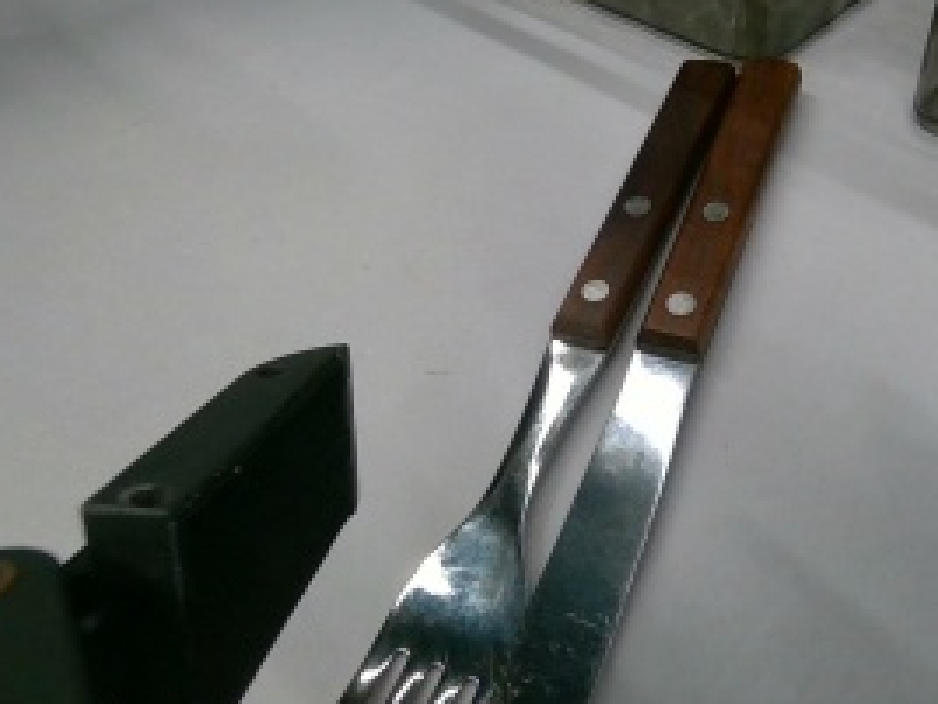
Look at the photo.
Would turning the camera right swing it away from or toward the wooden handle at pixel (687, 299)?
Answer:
toward
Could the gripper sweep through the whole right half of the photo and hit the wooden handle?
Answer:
yes
